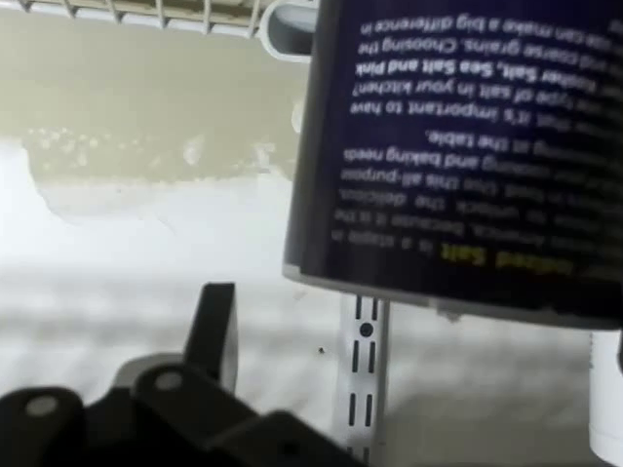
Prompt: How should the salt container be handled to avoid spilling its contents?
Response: Grip its sides firmly and turn it upright gently.

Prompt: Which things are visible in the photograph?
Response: The photograph shows a dark blue salt canister, a wire shelf, a slotted metal strip on a wall, part of a white object at the right edge, and parts of a black gripper.

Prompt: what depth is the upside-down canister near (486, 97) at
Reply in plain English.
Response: It's roughly 13.3 centimetres from the lens.

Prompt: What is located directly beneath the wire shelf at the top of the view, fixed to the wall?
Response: A slotted metal upright strip is fixed to the wall below the wire shelf.

